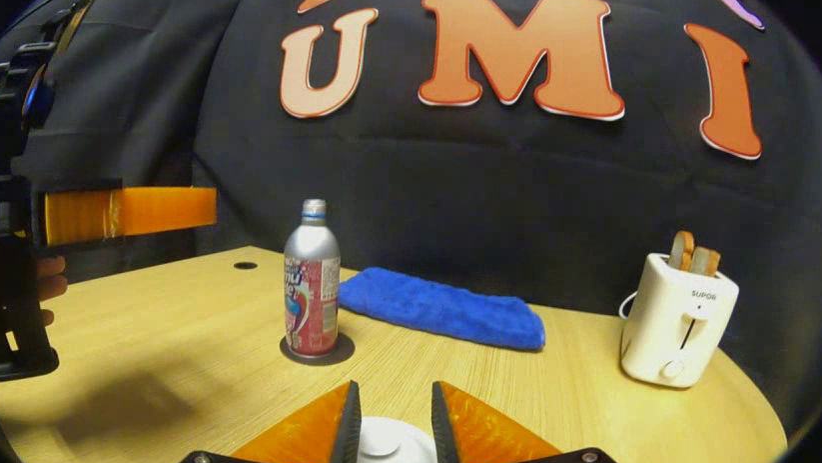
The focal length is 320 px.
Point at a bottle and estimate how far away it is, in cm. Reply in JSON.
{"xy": [311, 256], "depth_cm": 31.9}
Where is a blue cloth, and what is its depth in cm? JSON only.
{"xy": [409, 301], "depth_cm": 51.1}
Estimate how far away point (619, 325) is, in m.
0.450
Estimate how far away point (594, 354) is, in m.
0.366
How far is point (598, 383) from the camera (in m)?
0.295
